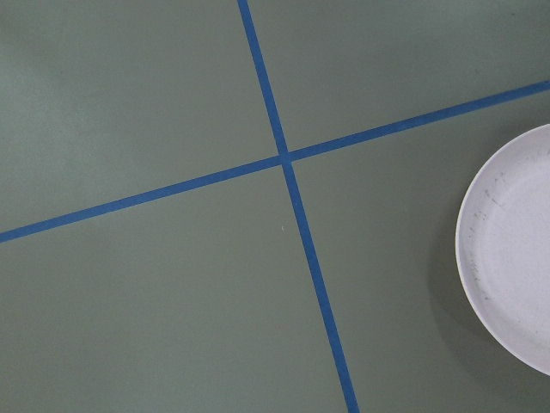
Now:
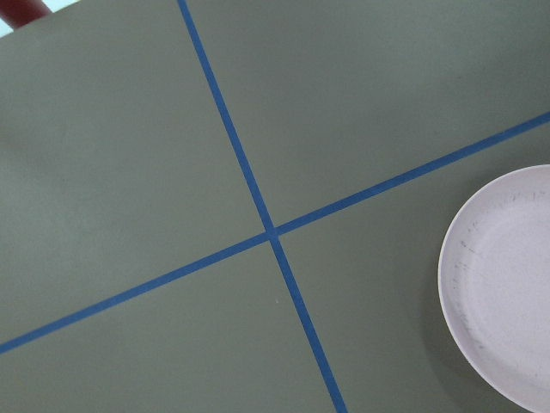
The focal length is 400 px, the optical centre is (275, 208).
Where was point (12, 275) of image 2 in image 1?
[0, 168]
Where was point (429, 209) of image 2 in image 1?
[456, 152]
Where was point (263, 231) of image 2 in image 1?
[276, 154]
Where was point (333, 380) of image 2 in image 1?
[330, 314]
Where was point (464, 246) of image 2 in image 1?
[487, 195]
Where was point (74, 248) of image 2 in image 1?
[69, 147]
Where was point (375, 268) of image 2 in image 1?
[390, 208]
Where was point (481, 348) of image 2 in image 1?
[487, 299]
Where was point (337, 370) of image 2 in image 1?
[335, 304]
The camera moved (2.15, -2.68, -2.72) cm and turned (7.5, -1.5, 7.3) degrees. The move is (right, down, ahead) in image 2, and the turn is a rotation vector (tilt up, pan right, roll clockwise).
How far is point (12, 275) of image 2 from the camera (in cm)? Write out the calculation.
In image 1: (0, 168)
Lens distortion: small
With the camera's turn undone = (0, 168) rotated by (-7.5, 1.5, -7.3) degrees = (15, 255)
Disparity in y = 255 − 275 = -20 px
Pixels from centre = 255 − 208 = 47 px
Depth = (focal length × move down − pixels from centre × move ahead) ÷ disparity = (400 × (-2.68) − 47 × (-2.72)) ÷ (-20) = (-1072 − (-127.84)) ÷ (-20) = -944.16 ÷ (-20) = 47.2 cm
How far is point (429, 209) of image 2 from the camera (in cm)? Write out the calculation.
In image 1: (456, 152)
Lens distortion: small
With the camera's turn undone = (456, 152) rotated by (-7.5, 1.5, -7.3) degrees = (461, 181)
Disparity in x = 461 − 429 = 32 px
Pixels from centre = 461 − 275 = 186 px
Depth = (focal length × move right − pixels from centre × move ahead) ÷ disparity = (400 × 2.15 − 186 × (-2.72)) ÷ 32 = (860 − (-505.92)) ÷ 32 = 1365.92 ÷ 32 = 42.7 cm
